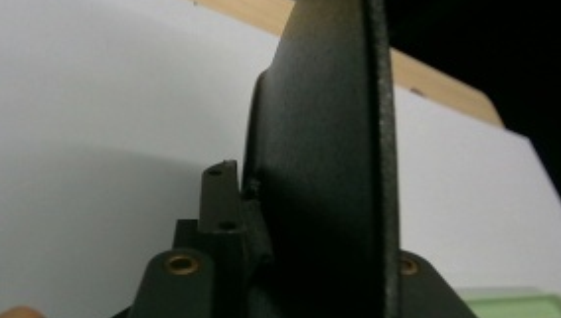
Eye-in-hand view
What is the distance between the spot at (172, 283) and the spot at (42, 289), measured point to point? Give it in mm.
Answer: Around 139 mm.
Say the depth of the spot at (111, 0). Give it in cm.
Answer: Around 27.9 cm.
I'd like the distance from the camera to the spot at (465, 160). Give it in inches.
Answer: Around 21.0 in.
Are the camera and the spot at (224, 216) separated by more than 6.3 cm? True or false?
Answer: True.
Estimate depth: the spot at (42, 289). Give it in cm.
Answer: Around 17.2 cm.
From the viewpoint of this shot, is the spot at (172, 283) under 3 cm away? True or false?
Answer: False.
